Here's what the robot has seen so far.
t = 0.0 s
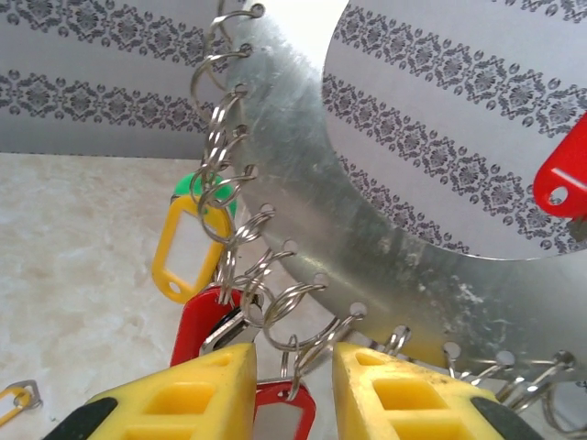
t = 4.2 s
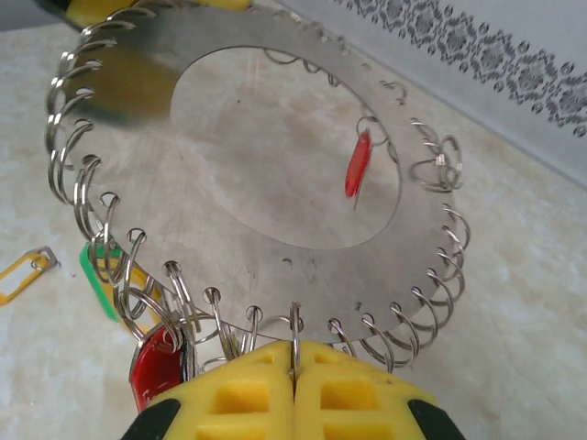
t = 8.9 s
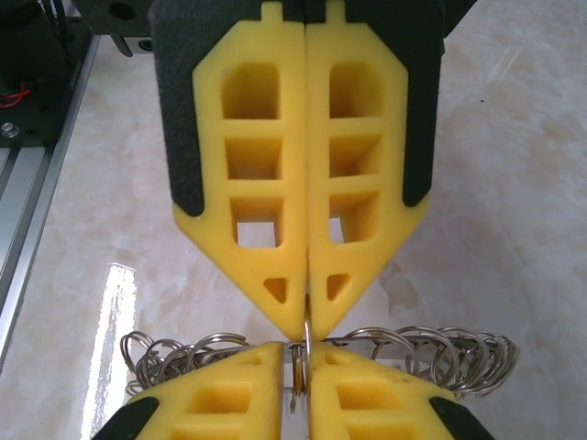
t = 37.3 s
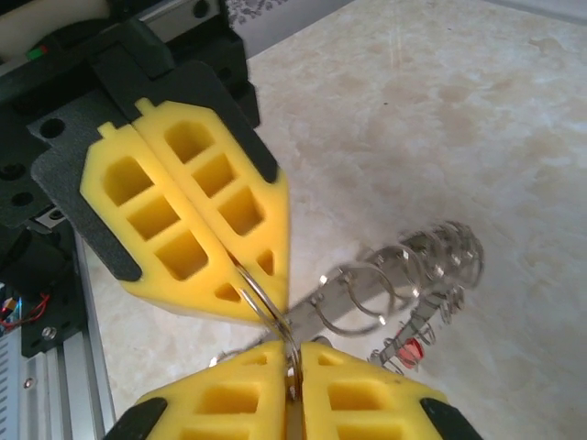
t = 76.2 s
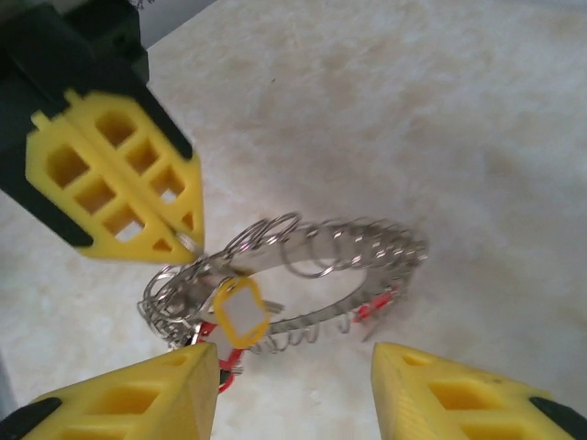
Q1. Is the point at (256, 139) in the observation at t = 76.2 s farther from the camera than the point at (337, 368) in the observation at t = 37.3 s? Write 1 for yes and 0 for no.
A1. 1

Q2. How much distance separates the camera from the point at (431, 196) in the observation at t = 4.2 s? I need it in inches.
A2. 5.7 inches

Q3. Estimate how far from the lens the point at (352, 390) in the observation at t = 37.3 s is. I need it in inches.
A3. 2.8 inches

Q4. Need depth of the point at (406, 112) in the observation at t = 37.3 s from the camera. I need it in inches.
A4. 18.1 inches

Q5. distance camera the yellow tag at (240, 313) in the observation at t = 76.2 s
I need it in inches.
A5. 6.4 inches

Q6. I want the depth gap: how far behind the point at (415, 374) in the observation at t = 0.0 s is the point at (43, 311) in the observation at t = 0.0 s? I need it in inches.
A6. 10.7 inches

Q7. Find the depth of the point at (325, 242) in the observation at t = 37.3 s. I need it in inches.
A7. 14.7 inches

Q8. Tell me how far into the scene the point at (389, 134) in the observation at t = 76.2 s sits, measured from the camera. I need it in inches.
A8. 15.1 inches

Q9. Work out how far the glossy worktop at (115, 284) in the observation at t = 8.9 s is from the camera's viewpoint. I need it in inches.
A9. 10.5 inches

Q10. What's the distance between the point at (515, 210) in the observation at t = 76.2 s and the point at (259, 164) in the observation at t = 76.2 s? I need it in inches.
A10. 10.0 inches

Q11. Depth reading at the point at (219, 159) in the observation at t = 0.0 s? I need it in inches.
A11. 4.4 inches

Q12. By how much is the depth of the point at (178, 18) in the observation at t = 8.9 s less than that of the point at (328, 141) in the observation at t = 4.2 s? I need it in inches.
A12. 15.0 inches

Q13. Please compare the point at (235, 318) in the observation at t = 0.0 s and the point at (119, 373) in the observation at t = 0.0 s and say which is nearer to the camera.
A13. the point at (235, 318) in the observation at t = 0.0 s

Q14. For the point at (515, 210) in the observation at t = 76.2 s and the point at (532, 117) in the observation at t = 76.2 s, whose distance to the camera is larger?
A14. the point at (532, 117) in the observation at t = 76.2 s

